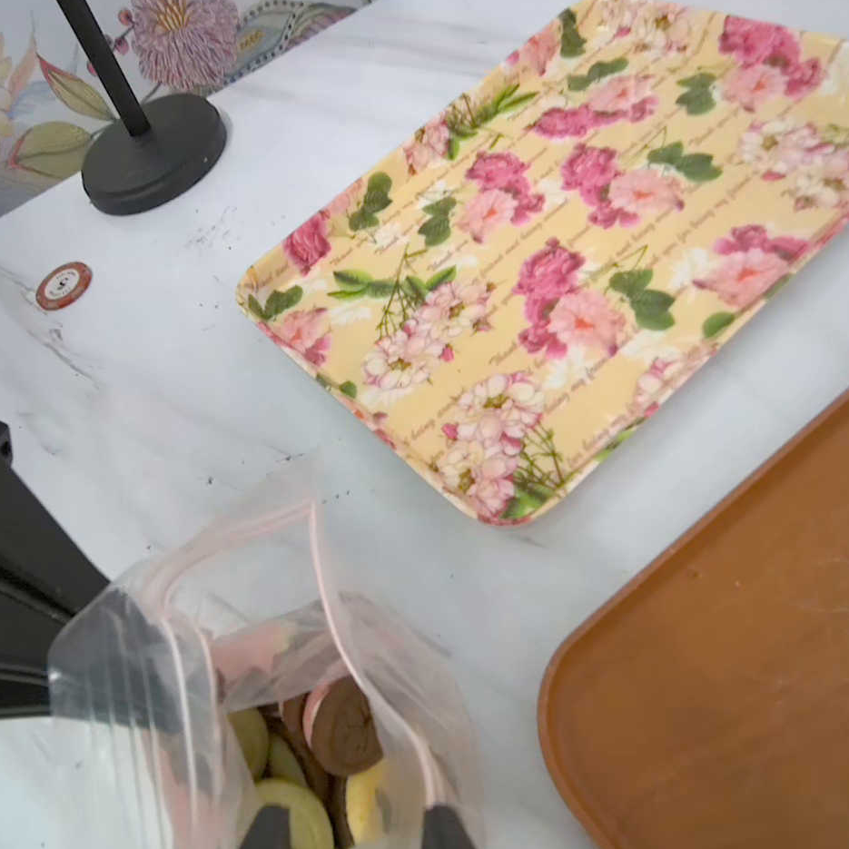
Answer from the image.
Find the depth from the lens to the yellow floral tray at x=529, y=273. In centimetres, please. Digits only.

29.3

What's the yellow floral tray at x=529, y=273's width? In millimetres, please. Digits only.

290

